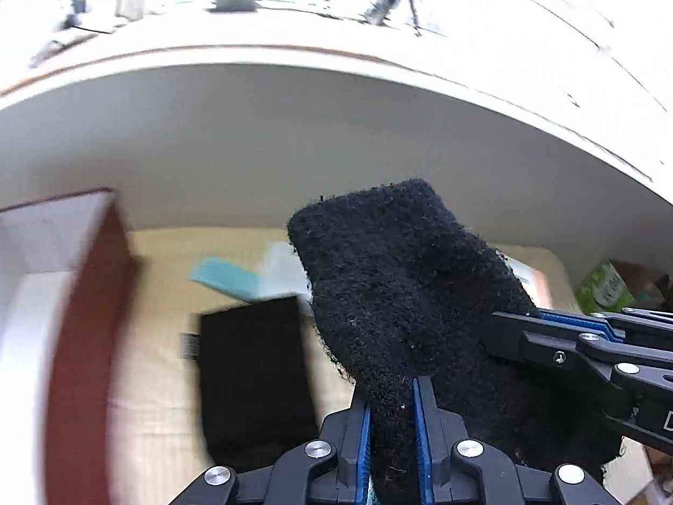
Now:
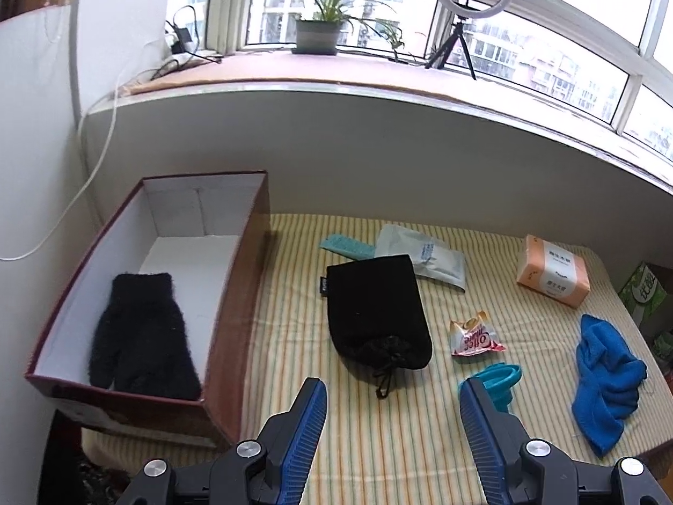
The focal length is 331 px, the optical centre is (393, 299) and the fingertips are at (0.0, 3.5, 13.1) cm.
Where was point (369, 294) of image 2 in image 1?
[243, 366]
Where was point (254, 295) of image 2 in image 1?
[108, 362]
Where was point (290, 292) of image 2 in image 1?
[150, 357]
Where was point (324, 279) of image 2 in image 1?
[194, 336]
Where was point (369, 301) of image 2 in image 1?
[243, 378]
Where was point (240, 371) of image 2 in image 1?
[99, 476]
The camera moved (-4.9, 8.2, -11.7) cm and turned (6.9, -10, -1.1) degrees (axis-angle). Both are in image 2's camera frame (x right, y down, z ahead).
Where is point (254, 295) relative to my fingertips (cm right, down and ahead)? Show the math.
Match in image 1: (108, 362)
Lens distortion: too large to triangulate
Depth by eye ~ 34.4 cm
Right of the camera ~ -15.4 cm
Down from the camera ~ -0.4 cm
Offset = (right, down, depth) - fingertips = (-15.4, -0.4, 34.4) - (0.0, 3.5, 13.1) = (-15.4, -3.9, 21.3) cm
Would closing now pinch that exact spot? no
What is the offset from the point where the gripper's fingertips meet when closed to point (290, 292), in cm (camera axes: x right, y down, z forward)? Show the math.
Match in image 1: (150, 357)
Lens distortion: too large to triangulate
Depth by eye ~ 36.7 cm
Right of the camera ~ -11.8 cm
Down from the camera ~ -0.8 cm
Offset = (right, down, depth) - fingertips = (-11.8, -0.8, 36.7) - (0.0, 3.5, 13.1) = (-11.8, -4.3, 23.6) cm
Would closing now pinch that exact spot? no
